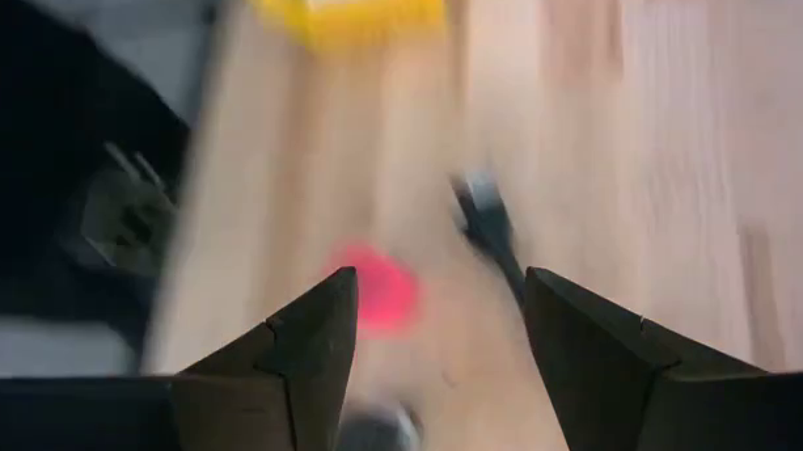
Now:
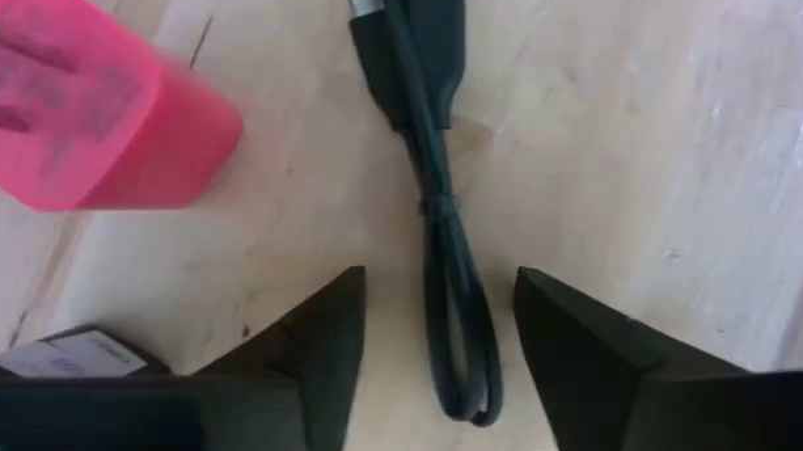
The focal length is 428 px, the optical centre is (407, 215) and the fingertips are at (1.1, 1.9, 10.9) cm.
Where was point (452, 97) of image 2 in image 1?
[512, 241]
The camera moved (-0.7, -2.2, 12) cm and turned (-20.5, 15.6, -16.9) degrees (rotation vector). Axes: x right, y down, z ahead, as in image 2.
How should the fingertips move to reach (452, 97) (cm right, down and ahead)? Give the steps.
Match in image 1: (512, 241)
Lens distortion: too large to triangulate
Depth ≈ 9.3 cm
Right of the camera = (x − centre x) × depth ÷ focal length = (452 − 407) × 9.3 ÷ 428 = 1.0 cm
Down from the camera = (y − centre y) × depth ÷ focal length = (97 − 215) × 9.3 ÷ 428 = -2.6 cm
From the fingertips = (right, down, depth) − fingertips = (1.0, -2.6, 9.3) − (1.1, 1.9, 10.9) = (-0.1, -4.5, -1.6) cm
Between the fingers? no
